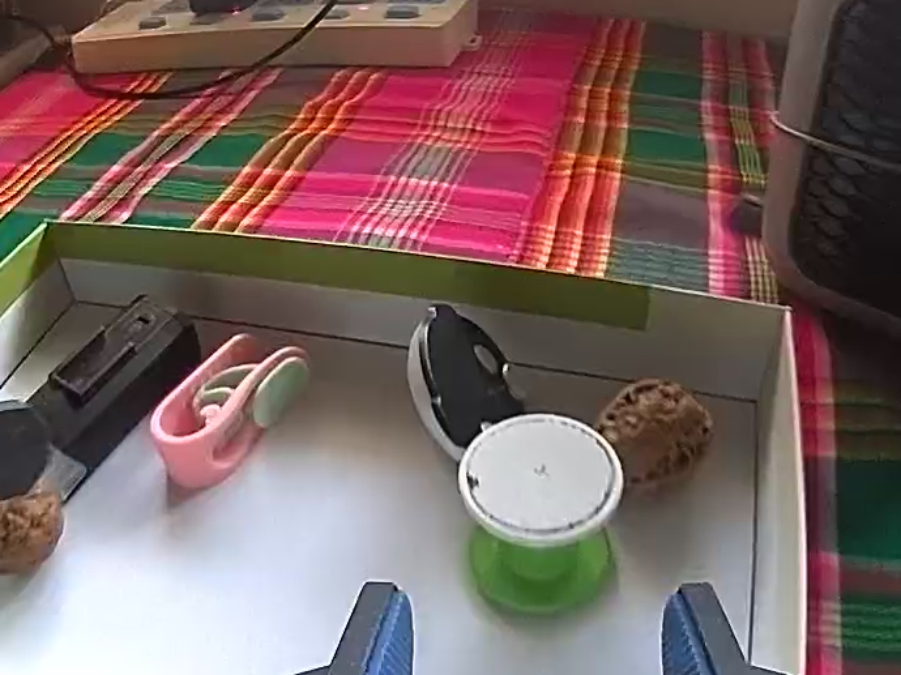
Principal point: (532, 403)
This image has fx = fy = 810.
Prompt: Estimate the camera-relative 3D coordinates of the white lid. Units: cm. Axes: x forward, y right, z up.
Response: (16.7, 0.2, -1.5)

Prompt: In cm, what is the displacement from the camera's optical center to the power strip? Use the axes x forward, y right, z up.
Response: (39.2, -6.0, 20.2)

